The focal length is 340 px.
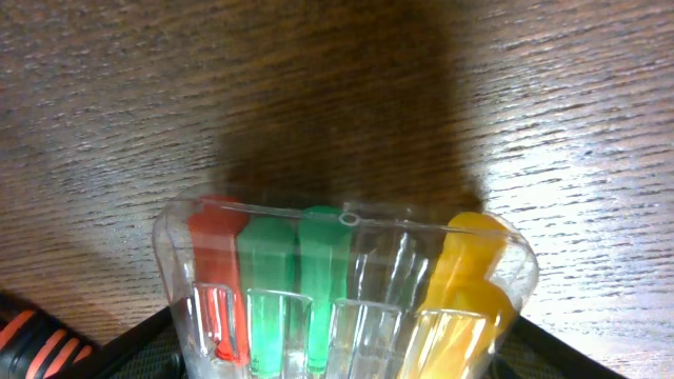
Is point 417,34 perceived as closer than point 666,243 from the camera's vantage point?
Yes

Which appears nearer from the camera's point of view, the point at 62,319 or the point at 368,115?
the point at 368,115

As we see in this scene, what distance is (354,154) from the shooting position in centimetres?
7.2

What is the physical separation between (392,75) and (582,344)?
4.03 inches

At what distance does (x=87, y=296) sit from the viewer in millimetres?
102

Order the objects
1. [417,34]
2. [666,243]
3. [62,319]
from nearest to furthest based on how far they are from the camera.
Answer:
1. [417,34]
2. [666,243]
3. [62,319]

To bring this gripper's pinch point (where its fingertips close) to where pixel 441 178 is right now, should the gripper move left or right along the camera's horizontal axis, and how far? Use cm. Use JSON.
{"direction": "right", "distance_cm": 2.4}

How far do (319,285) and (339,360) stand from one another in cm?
1.8

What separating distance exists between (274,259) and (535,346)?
0.053 metres

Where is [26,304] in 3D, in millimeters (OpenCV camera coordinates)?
(-96, 36, 106)

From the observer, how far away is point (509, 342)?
0.235 feet

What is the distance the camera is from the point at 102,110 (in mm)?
69

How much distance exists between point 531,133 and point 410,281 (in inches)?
1.49

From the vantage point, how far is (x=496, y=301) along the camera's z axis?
6.5cm

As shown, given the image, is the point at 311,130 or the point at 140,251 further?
the point at 140,251

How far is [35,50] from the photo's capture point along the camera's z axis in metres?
0.064

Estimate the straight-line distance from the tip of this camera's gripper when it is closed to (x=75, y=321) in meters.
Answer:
0.085

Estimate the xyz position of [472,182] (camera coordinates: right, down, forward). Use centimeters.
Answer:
(3.0, -0.1, 7.4)

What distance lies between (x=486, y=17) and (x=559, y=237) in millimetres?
55

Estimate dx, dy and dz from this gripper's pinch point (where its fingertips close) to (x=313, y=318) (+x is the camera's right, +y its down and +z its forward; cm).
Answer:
(-0.4, -1.0, -2.9)

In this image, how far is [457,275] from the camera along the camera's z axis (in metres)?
0.063

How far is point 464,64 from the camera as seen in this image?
61 millimetres

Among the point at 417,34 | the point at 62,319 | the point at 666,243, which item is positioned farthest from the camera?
the point at 62,319

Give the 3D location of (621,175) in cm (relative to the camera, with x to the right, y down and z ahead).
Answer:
(6.1, -0.3, 7.1)

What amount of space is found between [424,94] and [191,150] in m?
0.050

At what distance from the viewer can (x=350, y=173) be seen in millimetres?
74
